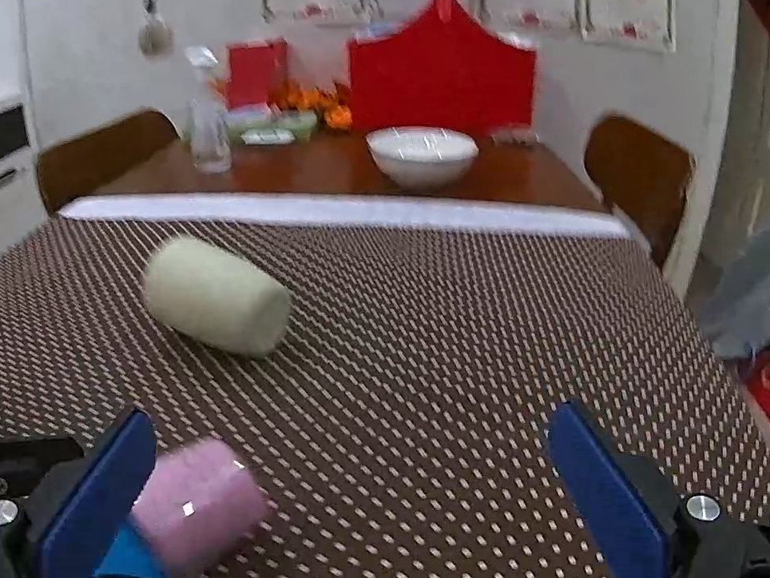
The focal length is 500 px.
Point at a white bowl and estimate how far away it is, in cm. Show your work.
Location: (422, 159)
Edge pixels: (373, 158), (475, 158)
Size in pixels = 475 − 373 = 102 px
Physical size ≈ 15.4 cm
Depth = focal length × physical size ÷ size in pixels = 500 × 15.4 ÷ 102 = 75.5 cm
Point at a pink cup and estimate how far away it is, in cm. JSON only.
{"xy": [200, 502], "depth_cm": 21.2}
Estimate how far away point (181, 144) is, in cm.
101.3
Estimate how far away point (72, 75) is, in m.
1.274
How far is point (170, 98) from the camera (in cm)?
128.6
